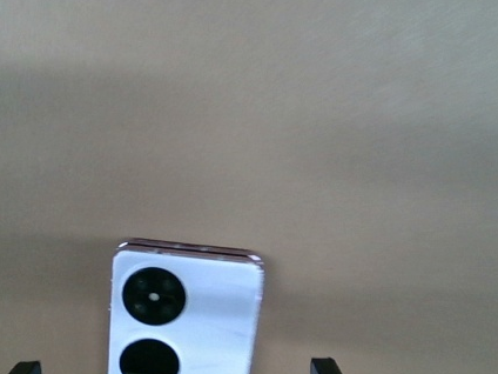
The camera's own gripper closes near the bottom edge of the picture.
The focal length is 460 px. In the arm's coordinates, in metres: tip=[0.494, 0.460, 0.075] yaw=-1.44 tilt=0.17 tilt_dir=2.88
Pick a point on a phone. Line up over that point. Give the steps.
Phone: at (184, 324)
Going straight down, the gripper lands at: (191, 294)
Gap right in the picture ≈ -0.003 m
Gap up in the picture ≈ -0.016 m
Picture right, in the arm's axes = (cos(yaw), sin(yaw)) = (cos(-1.44), sin(-1.44)) = (0.130, -0.991)
Picture up, in the arm's axes = (-sin(yaw), cos(yaw)) = (0.991, 0.130)
Move = gap right · picture right + gap up · picture up = -0.003 · (0.130, -0.991) + (-0.016) · (0.991, 0.130) = (-0.016, 0.001) m
Goal = tip + move = (0.494, 0.460) + (-0.016, 0.001) = (0.478, 0.461) m
Distance to move = √((-0.016)² + 0.001²) = 0.016 m
Lined up before moving (within 0.02 m)? 0.016 < 0.02, so yes
